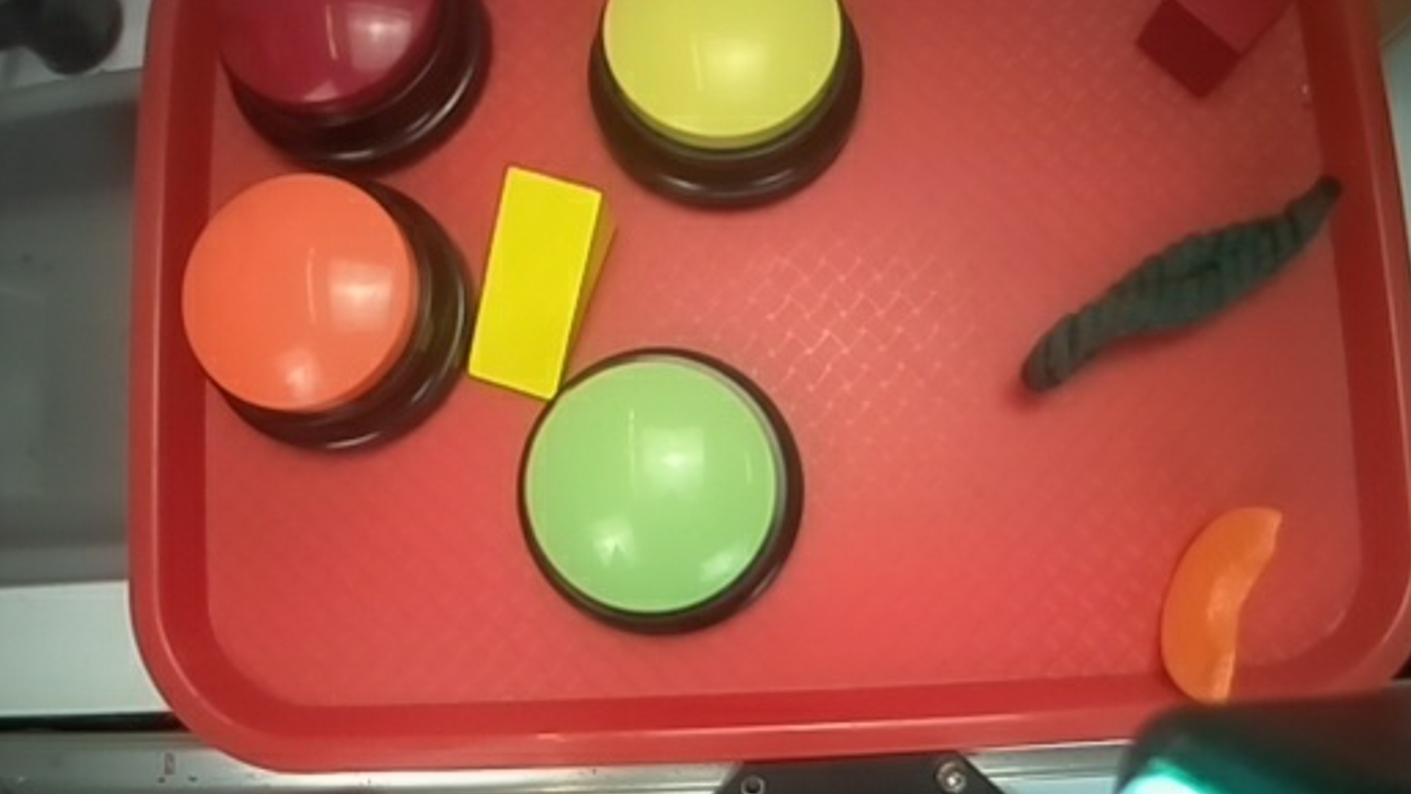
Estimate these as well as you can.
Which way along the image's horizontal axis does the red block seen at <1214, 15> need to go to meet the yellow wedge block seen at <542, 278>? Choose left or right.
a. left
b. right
a

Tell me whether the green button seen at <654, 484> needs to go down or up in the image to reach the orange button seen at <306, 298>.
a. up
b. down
a

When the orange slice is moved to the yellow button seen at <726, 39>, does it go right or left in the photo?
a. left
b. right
a

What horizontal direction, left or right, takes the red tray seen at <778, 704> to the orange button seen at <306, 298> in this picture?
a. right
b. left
b

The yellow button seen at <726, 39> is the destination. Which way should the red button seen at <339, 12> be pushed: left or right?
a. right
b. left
a

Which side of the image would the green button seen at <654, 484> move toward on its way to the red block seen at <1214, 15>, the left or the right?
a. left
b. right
b

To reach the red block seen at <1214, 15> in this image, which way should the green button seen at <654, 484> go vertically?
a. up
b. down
a

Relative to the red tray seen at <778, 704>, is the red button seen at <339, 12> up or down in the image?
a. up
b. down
a

